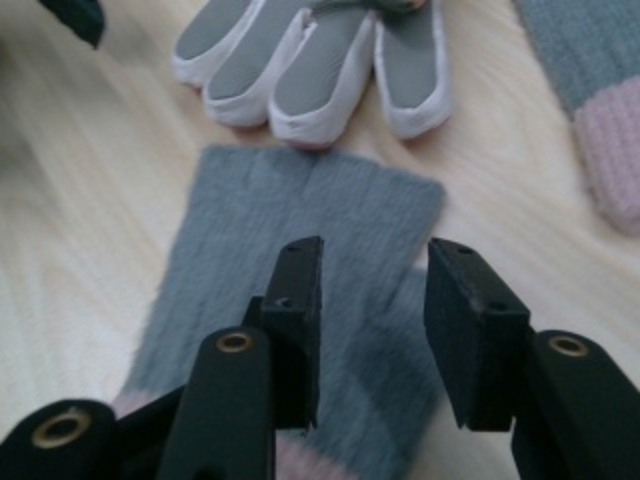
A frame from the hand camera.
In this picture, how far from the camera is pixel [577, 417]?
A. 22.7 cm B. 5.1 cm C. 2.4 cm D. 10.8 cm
B
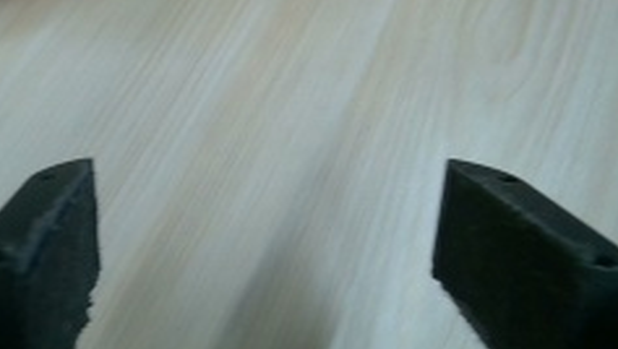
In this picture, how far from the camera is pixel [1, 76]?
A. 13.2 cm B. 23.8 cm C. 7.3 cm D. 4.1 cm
A
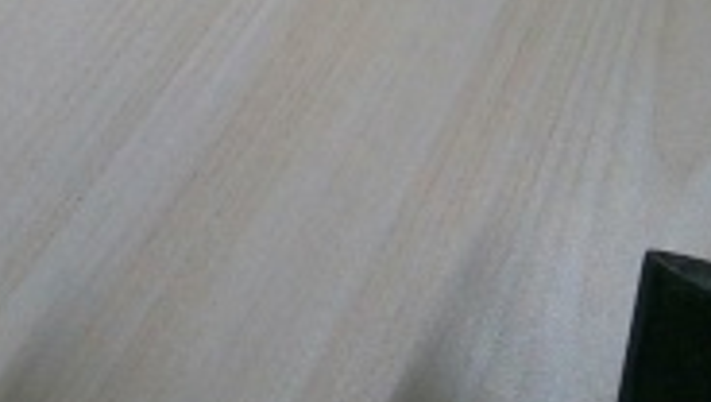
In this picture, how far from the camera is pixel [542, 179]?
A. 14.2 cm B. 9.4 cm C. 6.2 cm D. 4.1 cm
A
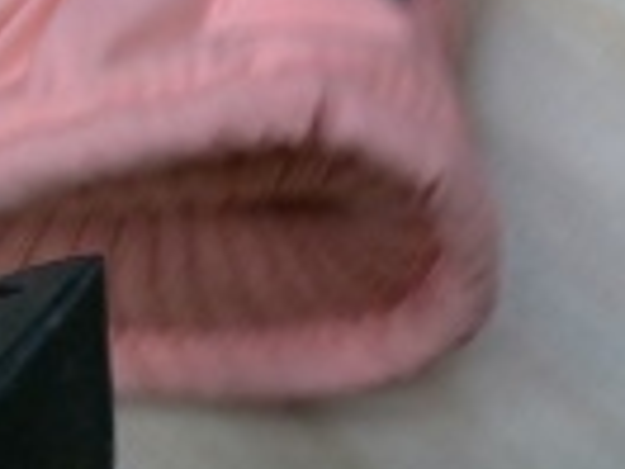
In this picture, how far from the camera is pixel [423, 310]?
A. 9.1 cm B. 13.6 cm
B
